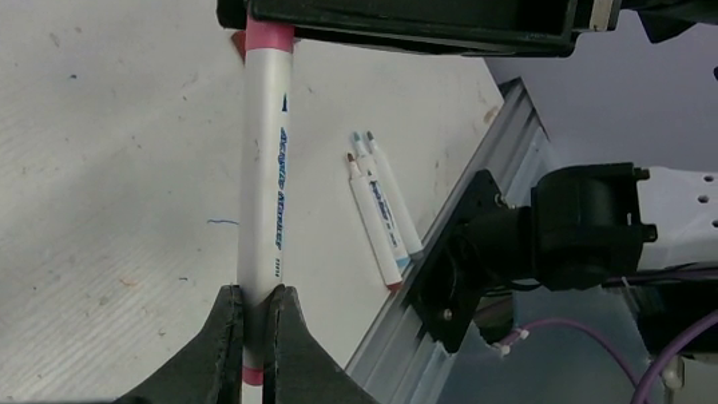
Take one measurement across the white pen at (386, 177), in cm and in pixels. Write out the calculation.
Physical span ≈ 11.1 cm
Edge pixels: (369, 131), (418, 257)
Span in the image = √((418 - 369)² + (257 - 131)²) = 135 px
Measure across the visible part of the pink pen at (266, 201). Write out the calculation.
Physical span ≈ 1.2 cm
Edge pixels: (241, 200), (285, 202)
Span in the image = √((285 - 241)² + (202 - 200)²) = 44 px
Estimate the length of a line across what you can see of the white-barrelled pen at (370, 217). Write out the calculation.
Physical span ≈ 11.1 cm
Edge pixels: (349, 153), (395, 289)
Span in the image = √((395 - 349)² + (289 - 153)²) = 144 px
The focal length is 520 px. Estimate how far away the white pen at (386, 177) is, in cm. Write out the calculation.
Depth = focal length · physical span / span in the image = 520 · 11.1 / 135 = 42.8 cm
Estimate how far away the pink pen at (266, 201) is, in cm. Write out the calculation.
Depth = focal length · physical span / span in the image = 520 · 1.2 / 44 = 14.2 cm
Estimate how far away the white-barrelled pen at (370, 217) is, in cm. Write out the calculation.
Depth = focal length · physical span / span in the image = 520 · 11.1 / 144 = 40.1 cm
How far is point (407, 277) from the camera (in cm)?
42.4
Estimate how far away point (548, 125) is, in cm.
68.8
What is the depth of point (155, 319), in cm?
27.3
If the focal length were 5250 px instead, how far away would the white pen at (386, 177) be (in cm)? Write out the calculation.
Depth = focal length · physical span / span in the image = 5250 · 11.1 / 135 = 431.7 cm
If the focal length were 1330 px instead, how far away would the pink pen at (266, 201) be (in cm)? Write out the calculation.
Depth = focal length · physical span / span in the image = 1330 · 1.2 / 44 = 36.3 cm
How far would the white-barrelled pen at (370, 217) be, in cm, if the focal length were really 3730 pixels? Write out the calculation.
Depth = focal length · physical span / span in the image = 3730 · 11.1 / 144 = 287.5 cm
